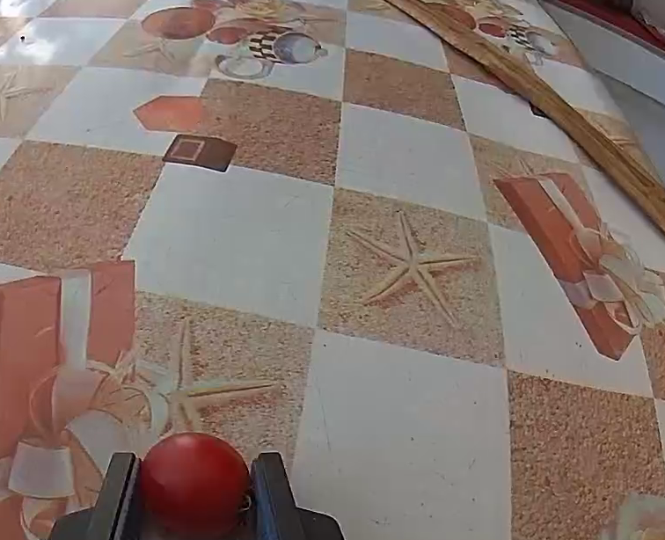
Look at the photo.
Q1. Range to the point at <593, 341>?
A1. 7.0 in

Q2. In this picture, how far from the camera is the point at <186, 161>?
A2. 7.7 in

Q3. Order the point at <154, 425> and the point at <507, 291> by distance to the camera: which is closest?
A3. the point at <154, 425>

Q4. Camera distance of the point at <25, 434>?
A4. 4.5 in

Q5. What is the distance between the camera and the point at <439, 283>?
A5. 7.1 in

